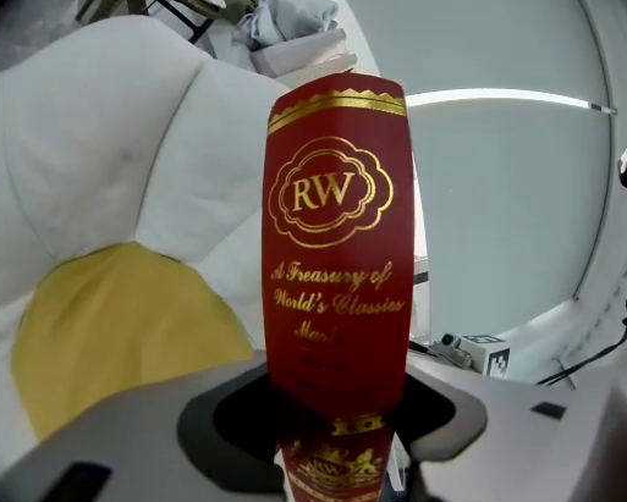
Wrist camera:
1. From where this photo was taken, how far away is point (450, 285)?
About 848 mm.
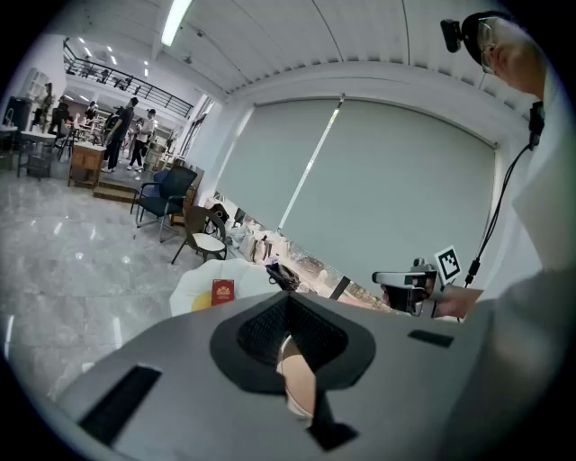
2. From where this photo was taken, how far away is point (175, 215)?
About 1901 mm.
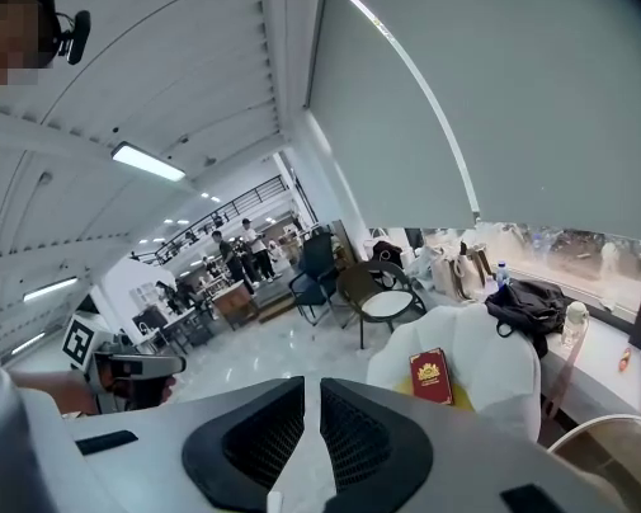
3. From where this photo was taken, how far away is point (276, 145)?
About 3299 mm.
